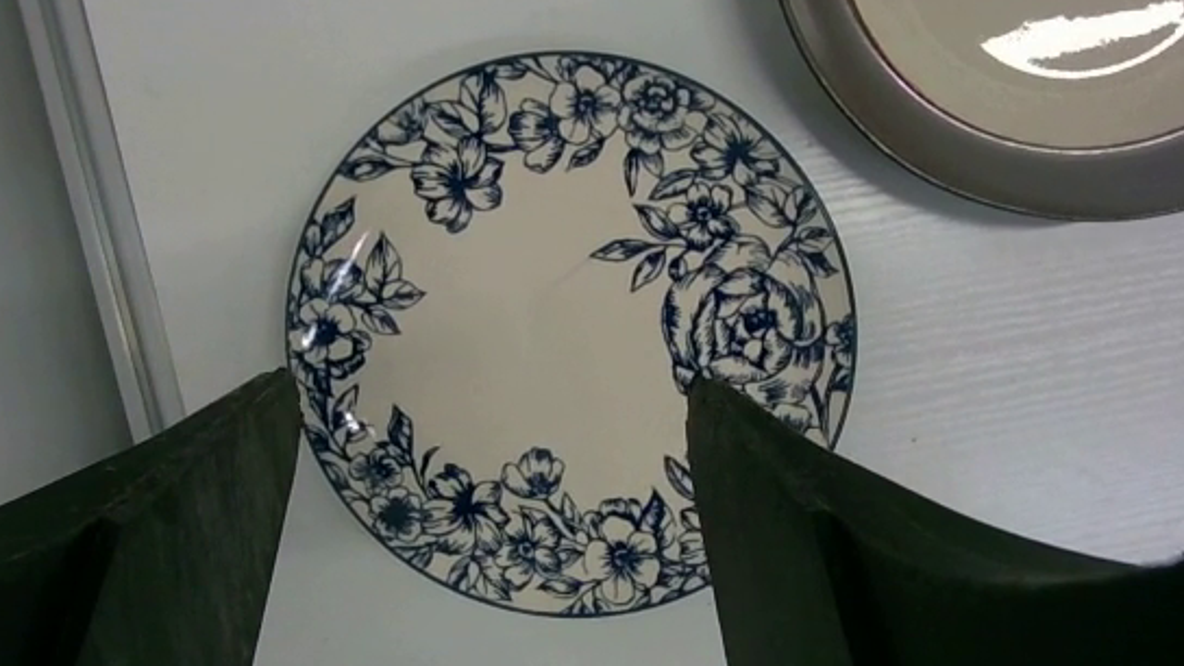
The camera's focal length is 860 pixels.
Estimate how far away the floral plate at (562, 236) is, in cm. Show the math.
Physical size ≈ 21.6 cm
Edge pixels: (377, 539), (748, 118)
Size in pixels = √((748 − 377)² + (539 − 118)²) = 561 px
Depth = focal length × physical size ÷ size in pixels = 860 × 21.6 ÷ 561 = 33.1 cm
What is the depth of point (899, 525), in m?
0.08
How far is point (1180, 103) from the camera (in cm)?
29.9
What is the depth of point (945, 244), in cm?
32.3
